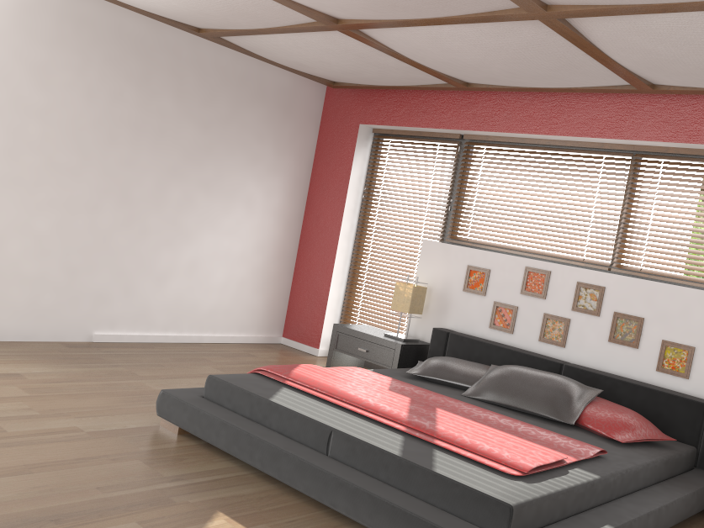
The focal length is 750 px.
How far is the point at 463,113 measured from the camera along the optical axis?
5868 millimetres

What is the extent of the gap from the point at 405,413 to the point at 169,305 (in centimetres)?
309

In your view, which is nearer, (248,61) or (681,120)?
(681,120)

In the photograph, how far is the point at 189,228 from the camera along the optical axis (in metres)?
6.10

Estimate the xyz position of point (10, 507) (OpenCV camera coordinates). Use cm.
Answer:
(-121, 86, 267)

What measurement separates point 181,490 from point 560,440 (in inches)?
71.1

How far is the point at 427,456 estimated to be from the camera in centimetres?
308

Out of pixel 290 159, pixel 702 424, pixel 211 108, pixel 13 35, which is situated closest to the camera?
pixel 702 424

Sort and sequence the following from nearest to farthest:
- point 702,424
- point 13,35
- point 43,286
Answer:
point 702,424
point 13,35
point 43,286

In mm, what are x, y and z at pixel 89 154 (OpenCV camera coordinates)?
(-1865, -780, 5387)

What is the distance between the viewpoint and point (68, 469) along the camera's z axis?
3106 millimetres

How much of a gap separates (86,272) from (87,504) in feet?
9.81

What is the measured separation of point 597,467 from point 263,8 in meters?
3.11

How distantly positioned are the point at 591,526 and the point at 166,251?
4058 millimetres

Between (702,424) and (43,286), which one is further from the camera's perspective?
(43,286)

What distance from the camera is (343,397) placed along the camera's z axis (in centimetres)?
372

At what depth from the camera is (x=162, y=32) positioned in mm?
5645

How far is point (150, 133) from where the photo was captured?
5708mm

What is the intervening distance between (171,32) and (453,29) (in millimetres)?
2539

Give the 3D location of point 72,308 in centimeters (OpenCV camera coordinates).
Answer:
(-202, 32, 549)

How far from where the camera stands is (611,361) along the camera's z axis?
15.7ft

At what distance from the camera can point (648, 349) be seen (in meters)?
4.63

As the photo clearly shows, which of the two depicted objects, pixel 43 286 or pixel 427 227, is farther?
pixel 427 227
